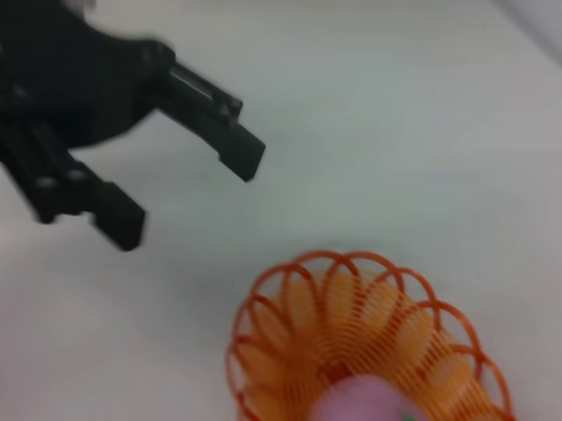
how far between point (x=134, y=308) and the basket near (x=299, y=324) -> 0.107 m
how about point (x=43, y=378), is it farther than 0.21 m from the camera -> yes
